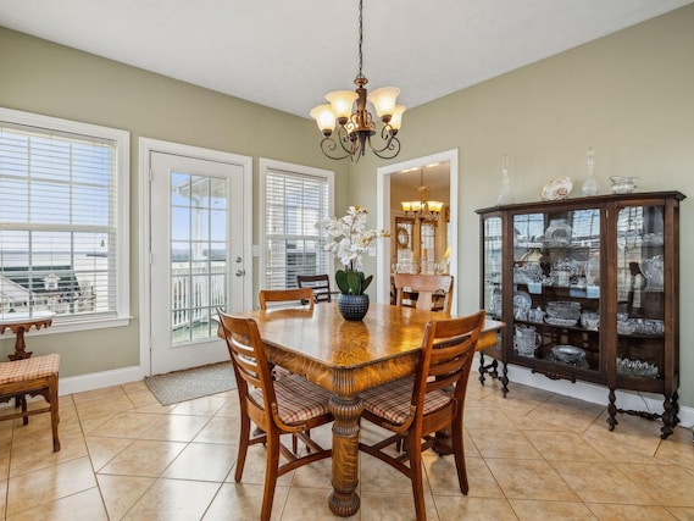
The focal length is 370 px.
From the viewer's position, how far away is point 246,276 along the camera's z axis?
387cm

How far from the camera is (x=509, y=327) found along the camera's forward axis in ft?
9.91

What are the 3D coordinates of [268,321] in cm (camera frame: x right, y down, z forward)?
(-44, 34, 204)

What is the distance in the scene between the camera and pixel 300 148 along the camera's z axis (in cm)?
434

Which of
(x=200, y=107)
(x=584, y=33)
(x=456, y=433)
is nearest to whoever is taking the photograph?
(x=456, y=433)

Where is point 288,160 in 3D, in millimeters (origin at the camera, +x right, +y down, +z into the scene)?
(-687, -1163, 4220)

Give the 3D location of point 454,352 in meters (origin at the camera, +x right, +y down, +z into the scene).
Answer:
(0.44, 0.38, 1.52)

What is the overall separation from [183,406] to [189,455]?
0.72 meters

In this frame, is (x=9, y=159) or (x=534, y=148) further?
(x=534, y=148)

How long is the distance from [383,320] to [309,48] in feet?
7.35

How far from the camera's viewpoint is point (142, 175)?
3180 mm

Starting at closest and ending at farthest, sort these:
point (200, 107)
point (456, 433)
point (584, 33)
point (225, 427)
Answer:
point (456, 433) < point (225, 427) < point (584, 33) < point (200, 107)

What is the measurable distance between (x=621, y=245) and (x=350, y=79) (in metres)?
2.57

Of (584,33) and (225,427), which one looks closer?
(225,427)

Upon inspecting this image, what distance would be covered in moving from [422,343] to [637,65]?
9.10 ft

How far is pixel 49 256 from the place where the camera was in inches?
109

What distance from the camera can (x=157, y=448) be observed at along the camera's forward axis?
2096 mm

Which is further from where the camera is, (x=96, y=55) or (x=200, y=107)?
(x=200, y=107)

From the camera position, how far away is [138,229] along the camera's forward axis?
10.4 ft

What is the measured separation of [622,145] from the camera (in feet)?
9.09

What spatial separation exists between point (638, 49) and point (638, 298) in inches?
69.5

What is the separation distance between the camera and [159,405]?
2683 mm

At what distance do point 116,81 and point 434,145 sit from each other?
10.0ft
